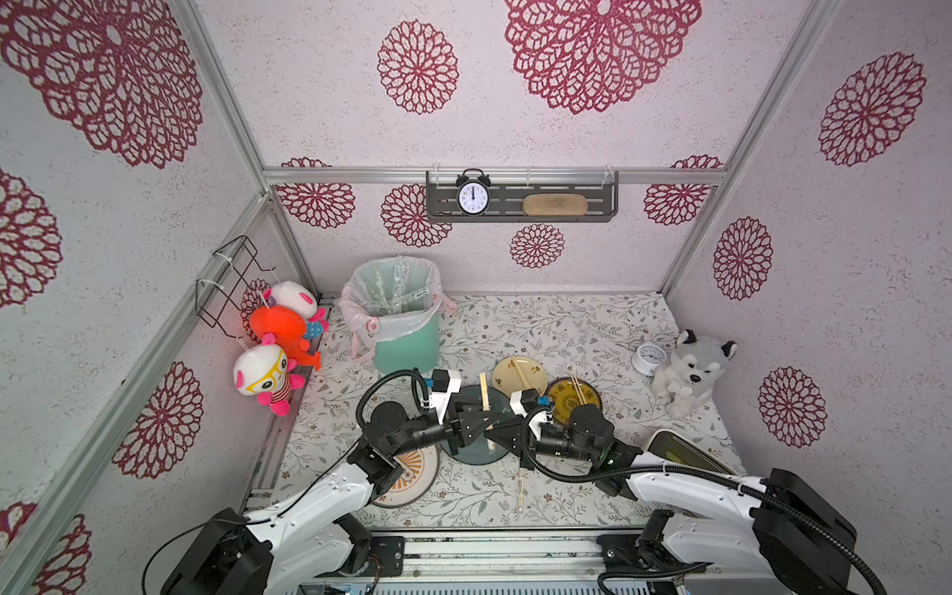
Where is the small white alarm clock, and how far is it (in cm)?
(649, 356), 103.6 cm
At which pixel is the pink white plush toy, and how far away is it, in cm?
(288, 295), 95.4 cm
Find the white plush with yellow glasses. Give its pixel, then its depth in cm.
(265, 372), 80.2 cm
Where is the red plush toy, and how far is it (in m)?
(286, 324), 0.910 m
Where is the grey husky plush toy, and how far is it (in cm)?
(684, 382), 86.3 cm
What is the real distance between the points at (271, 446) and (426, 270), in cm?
59.2
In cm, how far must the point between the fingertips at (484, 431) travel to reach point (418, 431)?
13.5
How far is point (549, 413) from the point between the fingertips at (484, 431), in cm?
13.6
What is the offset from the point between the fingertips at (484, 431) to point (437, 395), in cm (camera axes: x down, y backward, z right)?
-8.1, 7.8, -8.3
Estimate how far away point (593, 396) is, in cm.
98.3
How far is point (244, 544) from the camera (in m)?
0.448
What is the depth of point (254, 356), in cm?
82.2
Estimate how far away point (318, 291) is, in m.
1.259
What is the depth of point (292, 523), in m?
0.472
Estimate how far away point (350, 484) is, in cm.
56.1
